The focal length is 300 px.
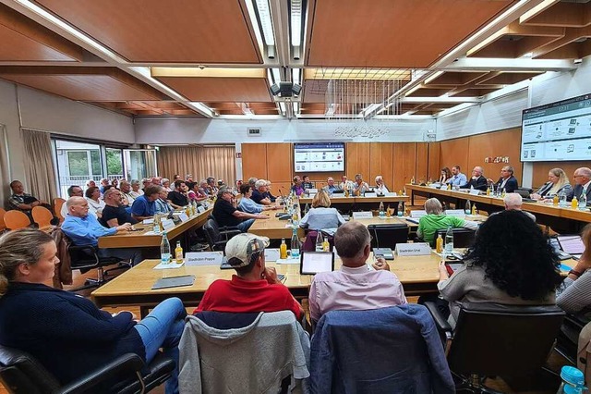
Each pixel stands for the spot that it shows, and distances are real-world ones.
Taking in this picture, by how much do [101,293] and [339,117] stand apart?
9.07 metres

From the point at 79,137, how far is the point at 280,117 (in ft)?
19.6

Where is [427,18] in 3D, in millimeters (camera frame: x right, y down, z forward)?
(1428, -1939, 3213)

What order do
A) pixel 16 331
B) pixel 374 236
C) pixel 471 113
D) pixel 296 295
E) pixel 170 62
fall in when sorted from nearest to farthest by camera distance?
1. pixel 16 331
2. pixel 296 295
3. pixel 374 236
4. pixel 170 62
5. pixel 471 113

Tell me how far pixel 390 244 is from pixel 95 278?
4084mm

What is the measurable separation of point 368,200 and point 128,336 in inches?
239

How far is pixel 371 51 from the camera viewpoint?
13.5 feet

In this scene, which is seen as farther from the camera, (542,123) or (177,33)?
(542,123)

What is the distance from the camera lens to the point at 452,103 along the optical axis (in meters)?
8.64

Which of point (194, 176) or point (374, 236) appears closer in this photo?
point (374, 236)

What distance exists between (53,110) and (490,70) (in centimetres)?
900

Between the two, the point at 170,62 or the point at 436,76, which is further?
the point at 436,76

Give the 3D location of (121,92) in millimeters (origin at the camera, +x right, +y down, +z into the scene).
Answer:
(-3650, -2178, 6207)

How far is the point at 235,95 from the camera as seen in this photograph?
6523 mm

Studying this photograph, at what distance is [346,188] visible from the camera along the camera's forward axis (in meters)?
7.89

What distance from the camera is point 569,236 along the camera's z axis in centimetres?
258

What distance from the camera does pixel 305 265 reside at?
217cm

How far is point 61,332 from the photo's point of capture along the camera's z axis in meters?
1.18

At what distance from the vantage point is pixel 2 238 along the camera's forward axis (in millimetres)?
1282

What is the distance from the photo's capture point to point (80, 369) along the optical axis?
1243 millimetres

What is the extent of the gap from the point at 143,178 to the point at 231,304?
10.6 m

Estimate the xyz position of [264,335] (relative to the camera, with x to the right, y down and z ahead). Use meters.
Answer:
(-0.13, 0.57, 1.22)

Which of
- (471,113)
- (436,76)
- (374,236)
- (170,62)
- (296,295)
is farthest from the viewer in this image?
(471,113)
